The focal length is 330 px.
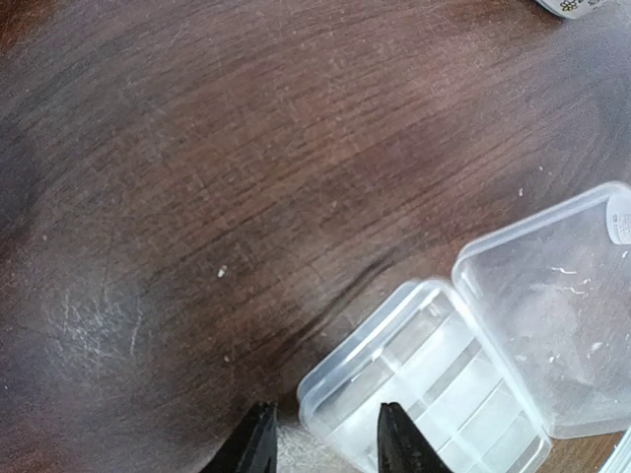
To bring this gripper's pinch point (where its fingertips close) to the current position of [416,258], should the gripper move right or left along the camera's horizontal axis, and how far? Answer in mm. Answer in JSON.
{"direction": "right", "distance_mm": 32}

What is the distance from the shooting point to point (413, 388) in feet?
0.385

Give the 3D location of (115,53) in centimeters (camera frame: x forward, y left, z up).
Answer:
(8.8, 7.4, 6.8)

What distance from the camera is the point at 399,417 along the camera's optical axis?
0.080 m

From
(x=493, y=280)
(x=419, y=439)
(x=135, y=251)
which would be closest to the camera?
(x=419, y=439)

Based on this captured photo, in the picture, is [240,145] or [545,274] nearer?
[240,145]

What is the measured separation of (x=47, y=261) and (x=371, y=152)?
0.119 m

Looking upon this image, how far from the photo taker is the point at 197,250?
0.098m

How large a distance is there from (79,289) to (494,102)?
0.182m

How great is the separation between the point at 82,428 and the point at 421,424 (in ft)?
0.431

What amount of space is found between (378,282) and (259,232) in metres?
0.044

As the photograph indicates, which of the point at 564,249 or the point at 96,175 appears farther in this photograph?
the point at 564,249

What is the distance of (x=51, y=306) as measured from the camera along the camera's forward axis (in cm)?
8.5

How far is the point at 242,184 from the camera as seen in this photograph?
0.102 m

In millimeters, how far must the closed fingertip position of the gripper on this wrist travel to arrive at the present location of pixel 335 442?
28

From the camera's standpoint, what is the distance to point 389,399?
11.5 cm

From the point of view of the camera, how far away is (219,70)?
3.89 inches

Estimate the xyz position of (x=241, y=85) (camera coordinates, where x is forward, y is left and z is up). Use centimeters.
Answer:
(10.1, 2.8, 5.4)

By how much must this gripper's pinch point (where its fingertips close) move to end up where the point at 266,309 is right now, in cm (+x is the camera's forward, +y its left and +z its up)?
(1.1, 2.0, 3.3)

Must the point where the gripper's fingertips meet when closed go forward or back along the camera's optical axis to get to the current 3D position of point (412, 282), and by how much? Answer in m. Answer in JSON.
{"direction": "forward", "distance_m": 0.024}

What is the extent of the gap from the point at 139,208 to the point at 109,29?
7.2cm

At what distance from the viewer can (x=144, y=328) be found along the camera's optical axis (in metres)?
0.094

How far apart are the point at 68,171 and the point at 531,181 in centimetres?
19.0

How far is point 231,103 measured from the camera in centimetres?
10.0

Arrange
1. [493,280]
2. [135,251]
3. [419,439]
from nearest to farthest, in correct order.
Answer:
1. [419,439]
2. [135,251]
3. [493,280]

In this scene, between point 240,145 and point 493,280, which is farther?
point 493,280

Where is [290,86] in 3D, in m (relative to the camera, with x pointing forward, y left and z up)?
(0.105, 0.012, 0.055)
